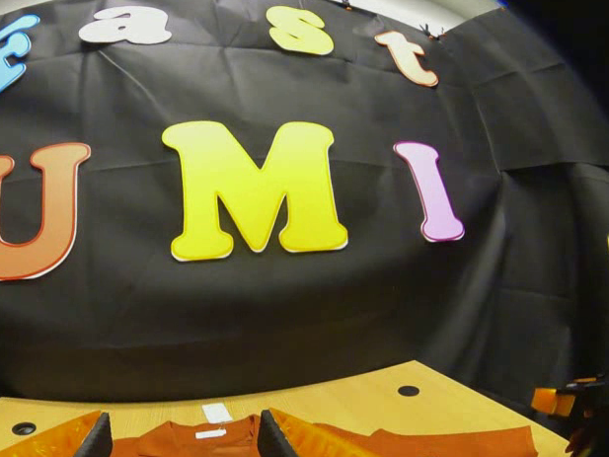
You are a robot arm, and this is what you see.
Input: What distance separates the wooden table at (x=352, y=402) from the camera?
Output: It's roughly 55 centimetres from the lens.
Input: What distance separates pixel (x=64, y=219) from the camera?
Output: It's roughly 43 centimetres from the lens.
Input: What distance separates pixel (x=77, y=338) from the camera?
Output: It's roughly 42 centimetres from the lens.
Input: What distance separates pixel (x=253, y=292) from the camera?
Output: It's roughly 54 centimetres from the lens.
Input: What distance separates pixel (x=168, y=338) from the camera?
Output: It's roughly 48 centimetres from the lens.
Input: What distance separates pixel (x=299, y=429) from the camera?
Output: It's roughly 11 centimetres from the lens.
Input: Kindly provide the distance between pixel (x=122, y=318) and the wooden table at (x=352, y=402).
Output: Best guess: 49 centimetres.
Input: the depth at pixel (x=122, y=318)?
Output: Pixel (x=122, y=318) sits about 45 centimetres away.
